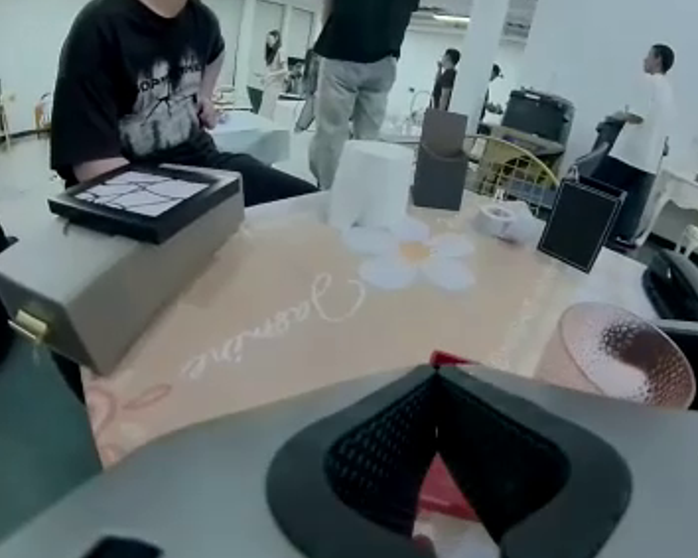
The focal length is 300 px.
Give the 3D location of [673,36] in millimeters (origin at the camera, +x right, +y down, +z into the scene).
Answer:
(2720, -2072, 1025)

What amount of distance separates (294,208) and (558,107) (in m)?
2.467

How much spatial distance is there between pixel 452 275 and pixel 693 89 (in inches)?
129.88

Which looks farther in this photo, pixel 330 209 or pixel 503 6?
pixel 503 6

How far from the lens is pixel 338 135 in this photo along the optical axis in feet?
4.194

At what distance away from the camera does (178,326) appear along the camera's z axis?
0.244 metres

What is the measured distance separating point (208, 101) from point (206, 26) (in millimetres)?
240

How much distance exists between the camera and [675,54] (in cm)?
109.0

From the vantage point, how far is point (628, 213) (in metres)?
1.633

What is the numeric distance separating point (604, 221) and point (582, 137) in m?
2.792

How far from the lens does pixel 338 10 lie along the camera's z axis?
0.915 meters

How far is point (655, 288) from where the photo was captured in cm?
27.4

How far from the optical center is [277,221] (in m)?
0.392

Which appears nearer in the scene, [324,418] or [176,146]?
[324,418]

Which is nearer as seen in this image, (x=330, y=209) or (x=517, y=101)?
(x=330, y=209)

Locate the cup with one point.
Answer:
(628, 363)

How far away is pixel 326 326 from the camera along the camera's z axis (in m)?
0.257

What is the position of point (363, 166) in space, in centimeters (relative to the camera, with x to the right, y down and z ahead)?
(1.5, -14.0, 35.8)
